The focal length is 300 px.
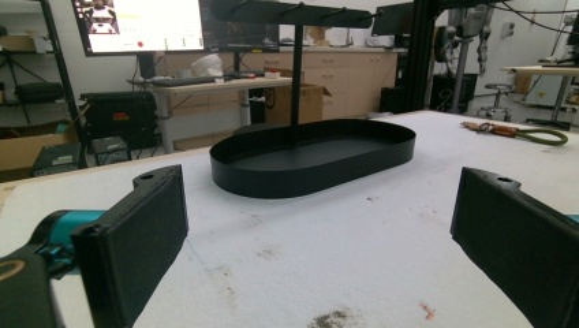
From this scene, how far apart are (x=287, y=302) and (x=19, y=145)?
242.1 centimetres

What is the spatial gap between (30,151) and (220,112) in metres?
1.24

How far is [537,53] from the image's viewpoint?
3.65 metres

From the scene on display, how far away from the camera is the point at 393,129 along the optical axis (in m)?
0.47

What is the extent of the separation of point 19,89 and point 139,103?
0.81m

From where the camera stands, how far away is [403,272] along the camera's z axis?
0.645 ft

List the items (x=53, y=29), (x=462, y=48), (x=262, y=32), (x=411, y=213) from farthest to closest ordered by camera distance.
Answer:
(x=462, y=48), (x=53, y=29), (x=262, y=32), (x=411, y=213)

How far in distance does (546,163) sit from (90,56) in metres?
1.71

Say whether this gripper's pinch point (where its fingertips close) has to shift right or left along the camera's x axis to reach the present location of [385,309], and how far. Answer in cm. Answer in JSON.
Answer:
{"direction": "right", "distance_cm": 4.5}

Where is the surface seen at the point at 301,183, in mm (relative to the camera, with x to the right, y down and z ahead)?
(11, 20, 299)

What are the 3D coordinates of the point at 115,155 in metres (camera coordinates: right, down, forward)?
(-0.889, -0.045, 1.502)

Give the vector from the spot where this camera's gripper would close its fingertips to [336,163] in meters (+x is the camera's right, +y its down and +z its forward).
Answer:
(0.040, -0.008, 0.201)

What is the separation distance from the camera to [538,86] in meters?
3.85

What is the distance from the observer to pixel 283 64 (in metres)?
2.67

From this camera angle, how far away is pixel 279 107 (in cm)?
258.2

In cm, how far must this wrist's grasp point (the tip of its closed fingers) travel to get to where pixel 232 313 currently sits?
10.3

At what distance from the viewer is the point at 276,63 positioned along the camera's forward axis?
2641 millimetres

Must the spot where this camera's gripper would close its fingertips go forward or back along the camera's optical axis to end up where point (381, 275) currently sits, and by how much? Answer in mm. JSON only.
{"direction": "forward", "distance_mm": 81}

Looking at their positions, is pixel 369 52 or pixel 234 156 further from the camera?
pixel 369 52

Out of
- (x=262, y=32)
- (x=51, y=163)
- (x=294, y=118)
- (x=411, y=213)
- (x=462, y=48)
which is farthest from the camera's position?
(x=462, y=48)

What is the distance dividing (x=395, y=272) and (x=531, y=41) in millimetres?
4838

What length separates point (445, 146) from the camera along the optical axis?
0.46 meters

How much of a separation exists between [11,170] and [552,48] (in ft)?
17.68

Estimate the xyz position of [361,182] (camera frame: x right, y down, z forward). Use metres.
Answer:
(0.081, 0.021, 0.335)

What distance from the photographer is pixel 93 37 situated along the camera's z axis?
1375 mm

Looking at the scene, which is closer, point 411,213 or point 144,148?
point 411,213

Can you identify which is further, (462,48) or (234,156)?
(462,48)
